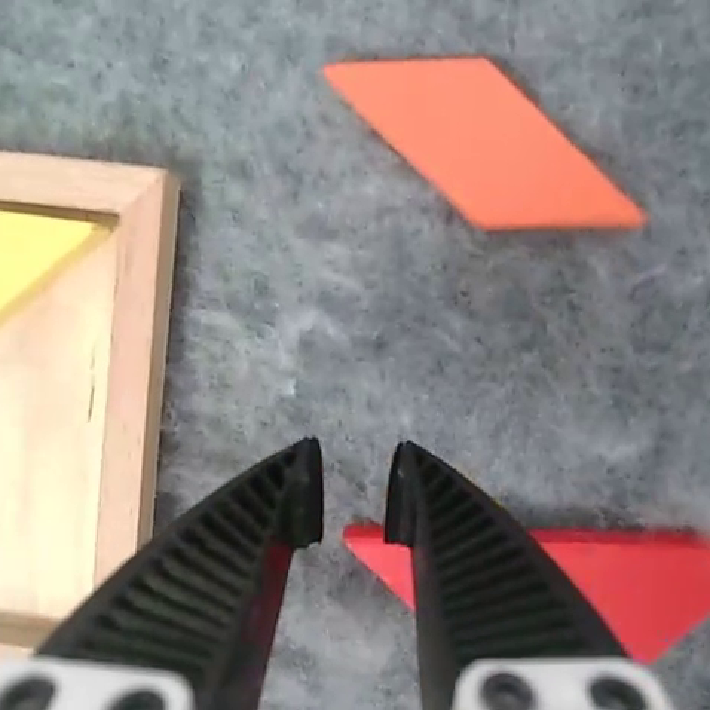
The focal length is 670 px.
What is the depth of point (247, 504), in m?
0.109
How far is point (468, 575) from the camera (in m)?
0.093
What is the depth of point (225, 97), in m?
0.154
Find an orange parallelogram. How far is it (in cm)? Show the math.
Position in the image: (479, 141)
Endpoints: (440, 190), (530, 98)
Span in pixels = sqrt((530 - 440)^2 + (190 - 98)^2) = 129 px
Actual span ≈ 2.6 cm
Distance = focal length * actual span / span in pixels = 670 * 2.6 / 129 = 13.5 cm
